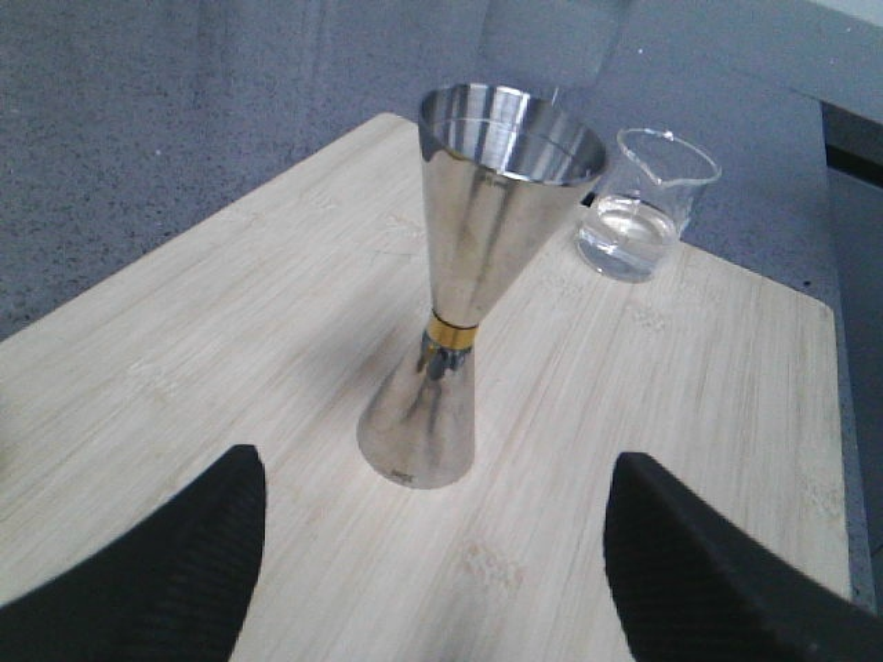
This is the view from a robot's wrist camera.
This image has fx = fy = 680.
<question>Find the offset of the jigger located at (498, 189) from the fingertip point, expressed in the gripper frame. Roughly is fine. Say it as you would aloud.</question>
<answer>Thirteen millimetres to the right, then forty-three millimetres up, then fifty millimetres forward</answer>
